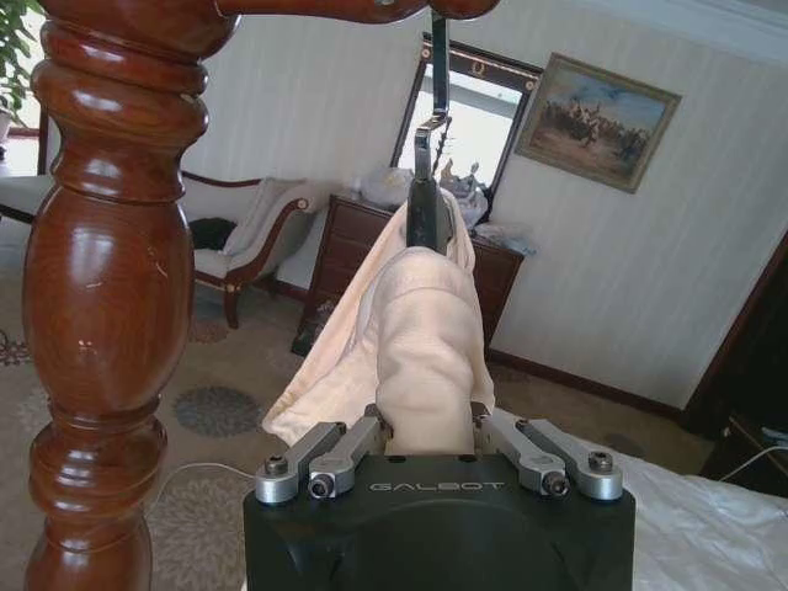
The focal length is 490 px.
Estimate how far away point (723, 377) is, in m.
3.271
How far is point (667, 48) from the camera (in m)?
2.851
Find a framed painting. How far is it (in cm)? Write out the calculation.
Pixel: (597, 122)
Opposite edges: (533, 102), (657, 144)
Size in the image = √((657 − 533)² + (144 − 102)²) = 131 px
Real size ≈ 81.4 cm
Distance = focal length × real size / size in the image = 490 × 81.4 / 131 = 304.5 cm
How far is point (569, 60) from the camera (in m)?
2.913
